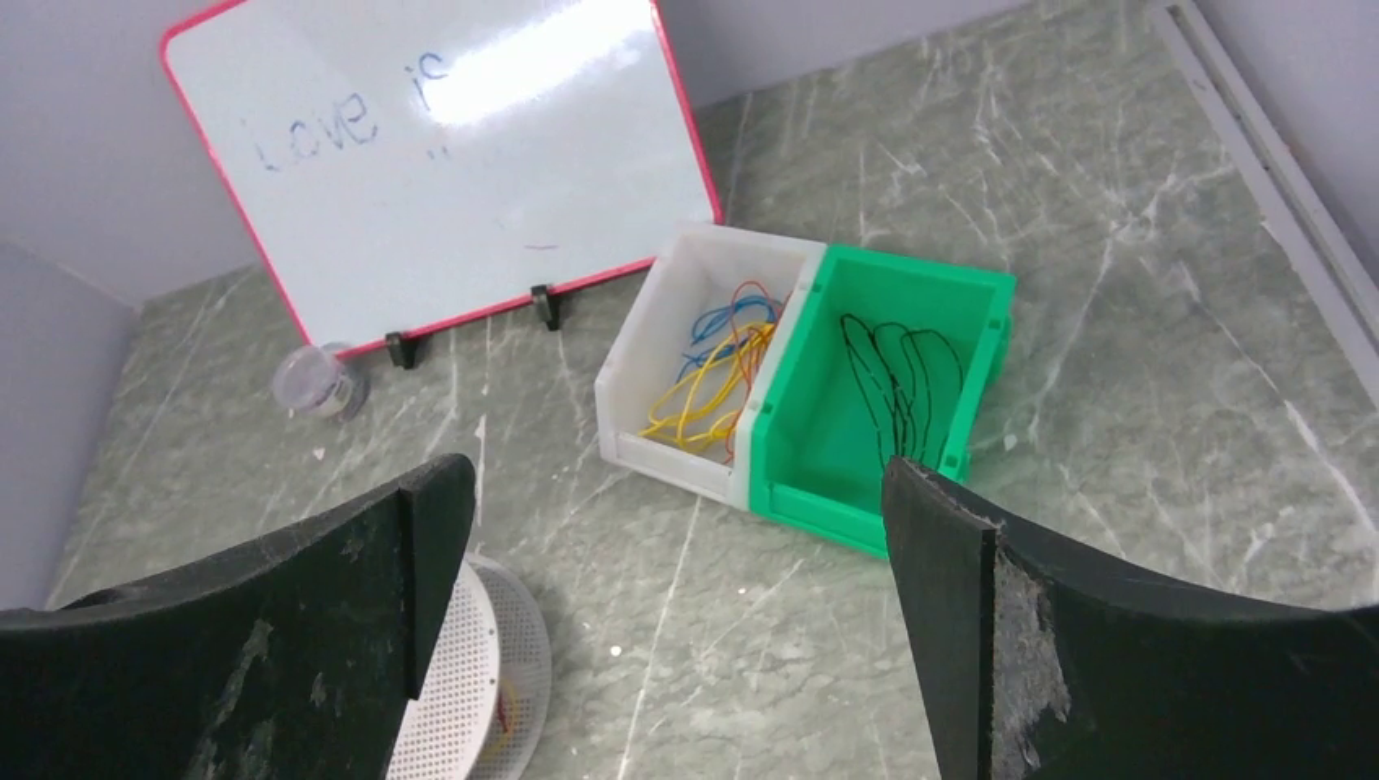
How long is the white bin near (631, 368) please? 18.4 centimeters end to end.
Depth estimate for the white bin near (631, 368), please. Roughly 50.6 centimeters.
